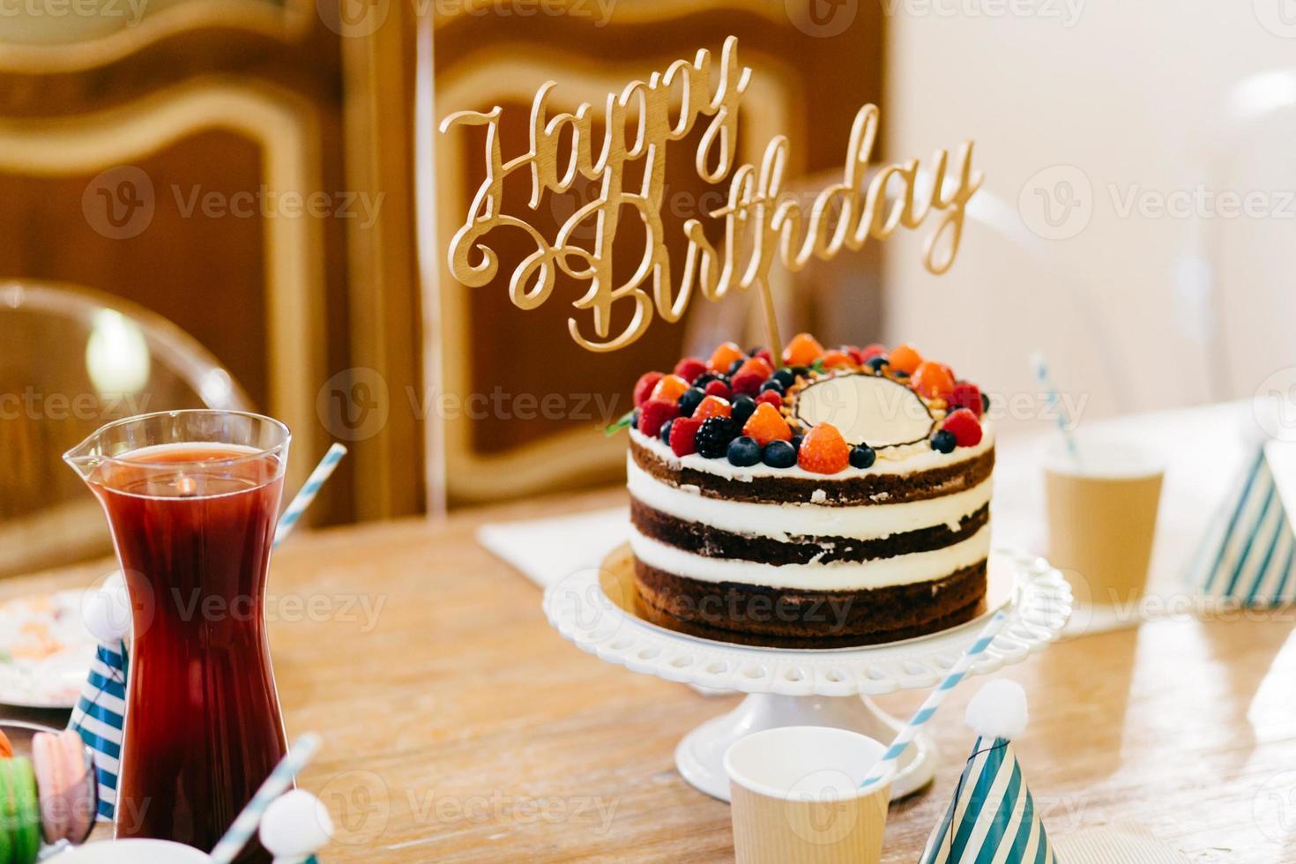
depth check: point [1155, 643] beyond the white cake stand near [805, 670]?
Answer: Yes
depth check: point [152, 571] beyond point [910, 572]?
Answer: No
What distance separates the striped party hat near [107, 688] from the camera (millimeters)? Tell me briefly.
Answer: The estimated depth of the striped party hat near [107, 688] from the camera is 995 mm.
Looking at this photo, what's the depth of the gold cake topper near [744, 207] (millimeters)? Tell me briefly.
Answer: Along the camera's viewing axis, the gold cake topper near [744, 207] is 1114 mm out.
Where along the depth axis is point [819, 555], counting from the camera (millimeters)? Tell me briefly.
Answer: The distance from the camera to point [819, 555] is 1044 mm.
